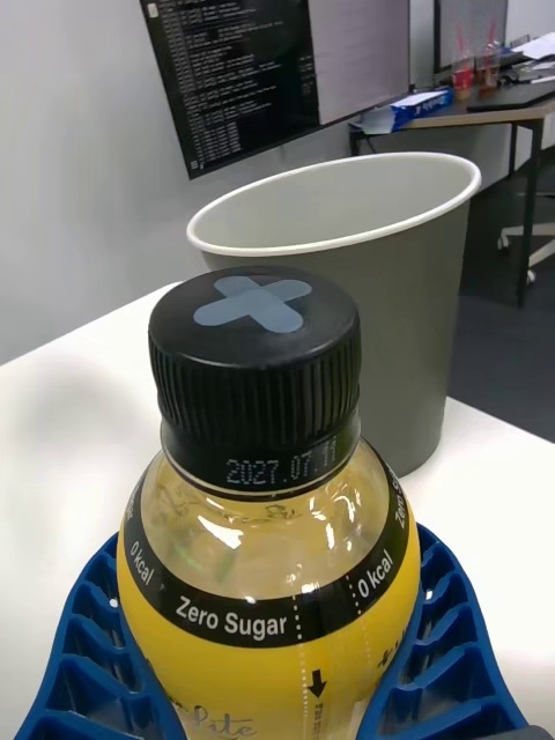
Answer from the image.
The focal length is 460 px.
i need the depth for the point at (64, 22)
Use inches. Tell me briefly.
Maybe 50.2 inches.

Looking at this photo, is the point at (393, 468) or the point at (472, 137) farther from where the picture was taken? Answer in a sentence.
The point at (472, 137) is farther.

Camera-to-point at (71, 356) range? Use inches. Tell me briefly.
28.7 inches or so.

the depth at the point at (59, 542)? Use inches. Tell me briefly.
Close to 16.4 inches.

